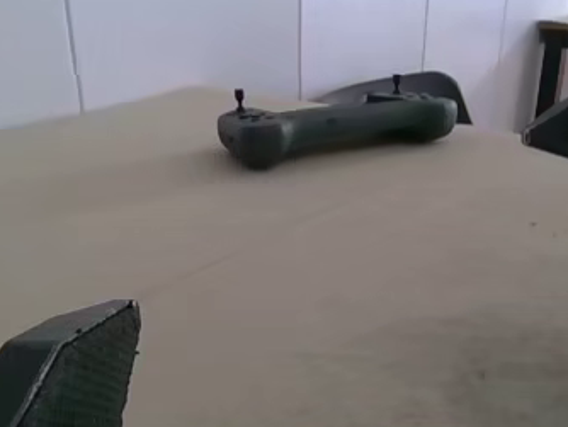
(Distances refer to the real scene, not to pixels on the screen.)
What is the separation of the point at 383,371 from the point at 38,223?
0.837 ft

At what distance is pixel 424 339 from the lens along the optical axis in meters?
0.28

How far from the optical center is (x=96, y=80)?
73.5 cm

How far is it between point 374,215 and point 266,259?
9.5 centimetres

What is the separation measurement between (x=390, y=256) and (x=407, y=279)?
0.03 metres

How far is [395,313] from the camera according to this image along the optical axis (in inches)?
12.07

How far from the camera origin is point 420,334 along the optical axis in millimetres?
288

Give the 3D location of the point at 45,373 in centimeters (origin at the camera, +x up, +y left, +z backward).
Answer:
(-1.7, 2.6, -7.1)

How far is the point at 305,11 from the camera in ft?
3.10

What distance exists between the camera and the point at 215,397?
0.25 m

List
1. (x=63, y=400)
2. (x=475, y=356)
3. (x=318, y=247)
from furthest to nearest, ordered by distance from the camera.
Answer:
(x=318, y=247) > (x=475, y=356) > (x=63, y=400)

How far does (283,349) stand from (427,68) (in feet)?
3.35

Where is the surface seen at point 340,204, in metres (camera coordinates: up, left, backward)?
(0.005, -0.038, -0.444)

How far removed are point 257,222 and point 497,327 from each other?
17.4 cm

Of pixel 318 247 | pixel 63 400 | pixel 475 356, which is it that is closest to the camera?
pixel 63 400

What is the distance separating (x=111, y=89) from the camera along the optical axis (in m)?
0.75

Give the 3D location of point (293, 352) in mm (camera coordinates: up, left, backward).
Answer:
(-59, -4, -277)

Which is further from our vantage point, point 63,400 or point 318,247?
point 318,247

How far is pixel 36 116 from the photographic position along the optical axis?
69.1 centimetres

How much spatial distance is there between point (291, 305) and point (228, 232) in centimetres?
9.8

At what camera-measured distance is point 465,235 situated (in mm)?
395
